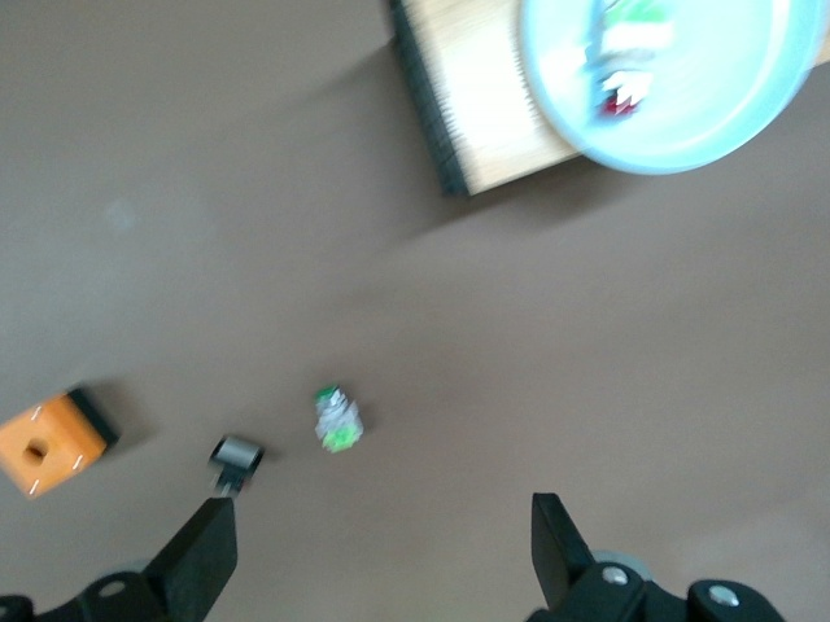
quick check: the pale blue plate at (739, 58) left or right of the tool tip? Right
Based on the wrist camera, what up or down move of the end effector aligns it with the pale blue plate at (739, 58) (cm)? Up 21.8 cm
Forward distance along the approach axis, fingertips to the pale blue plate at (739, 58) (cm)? Roughly 18.6 cm
